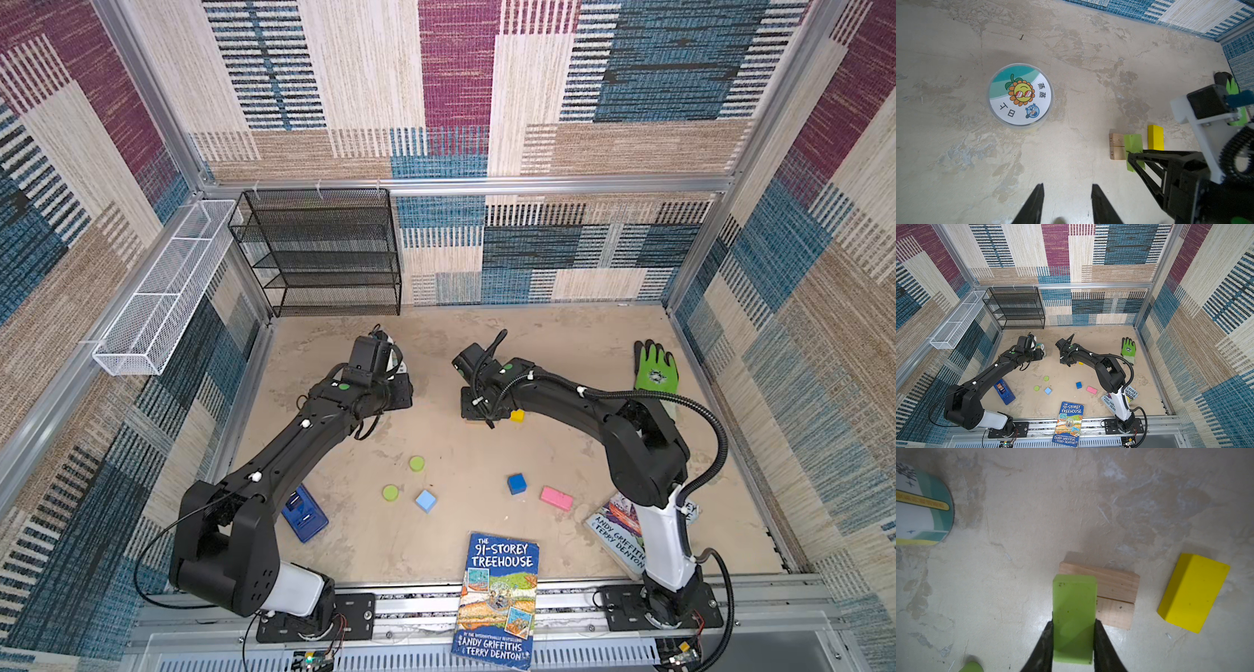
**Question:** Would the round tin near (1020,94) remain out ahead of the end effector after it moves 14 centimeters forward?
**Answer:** no

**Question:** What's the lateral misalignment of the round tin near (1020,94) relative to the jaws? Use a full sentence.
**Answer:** The left-right offset of the round tin near (1020,94) with respect to the end effector is 5.9 centimeters left.

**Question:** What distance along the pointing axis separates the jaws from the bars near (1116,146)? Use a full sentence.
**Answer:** Depth-wise, along the approach, the bars near (1116,146) lies in front of the fingers by 13.5 centimeters.

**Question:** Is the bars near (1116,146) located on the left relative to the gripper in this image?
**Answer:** no

